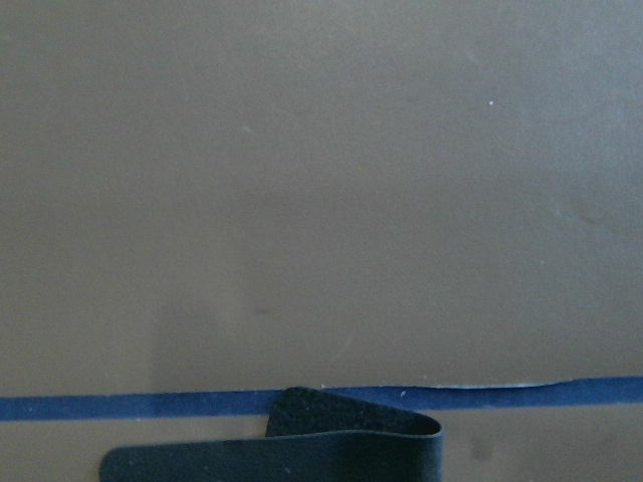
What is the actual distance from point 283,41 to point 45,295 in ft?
0.46

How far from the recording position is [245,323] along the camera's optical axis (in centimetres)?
18.3

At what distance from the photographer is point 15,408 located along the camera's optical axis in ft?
0.62

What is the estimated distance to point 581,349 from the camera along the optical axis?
0.17 metres

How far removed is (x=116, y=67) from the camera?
0.19 meters

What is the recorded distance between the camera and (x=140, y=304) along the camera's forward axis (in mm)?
186

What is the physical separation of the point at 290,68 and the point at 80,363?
0.473 ft

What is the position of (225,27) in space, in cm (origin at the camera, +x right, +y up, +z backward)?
(-3.8, 8.4, -18.4)

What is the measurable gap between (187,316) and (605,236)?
0.16m

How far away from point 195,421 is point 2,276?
0.10 m

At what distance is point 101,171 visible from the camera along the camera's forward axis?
18.7cm

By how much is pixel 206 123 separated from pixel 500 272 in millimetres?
129

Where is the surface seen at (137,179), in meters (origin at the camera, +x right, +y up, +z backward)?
(-0.074, 0.024, -0.186)

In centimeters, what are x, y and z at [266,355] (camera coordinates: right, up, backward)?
(-2.2, -4.6, -18.3)

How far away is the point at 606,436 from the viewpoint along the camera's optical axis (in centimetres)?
17.4

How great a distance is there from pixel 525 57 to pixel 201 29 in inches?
4.99

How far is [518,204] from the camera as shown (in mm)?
178

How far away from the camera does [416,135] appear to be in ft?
0.59
